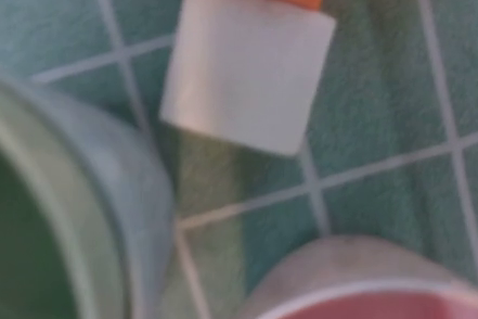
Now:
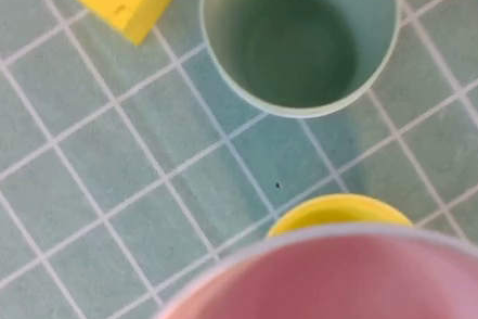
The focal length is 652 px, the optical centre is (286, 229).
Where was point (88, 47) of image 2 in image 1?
out of view
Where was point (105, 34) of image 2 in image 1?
out of view
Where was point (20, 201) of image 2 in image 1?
out of view
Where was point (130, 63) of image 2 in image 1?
out of view
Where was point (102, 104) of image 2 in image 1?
out of view
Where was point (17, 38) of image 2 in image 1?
out of view
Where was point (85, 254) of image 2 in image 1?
out of view
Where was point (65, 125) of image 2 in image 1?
out of view
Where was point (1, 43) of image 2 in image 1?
out of view
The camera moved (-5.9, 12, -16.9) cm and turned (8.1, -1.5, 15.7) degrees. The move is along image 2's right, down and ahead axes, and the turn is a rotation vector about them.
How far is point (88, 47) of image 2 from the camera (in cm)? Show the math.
In image 1: out of view, so can't triangulate
Depth by eye ≈ 38.0 cm
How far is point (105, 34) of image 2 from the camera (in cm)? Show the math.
In image 1: out of view, so can't triangulate
Depth by eye ≈ 37.9 cm
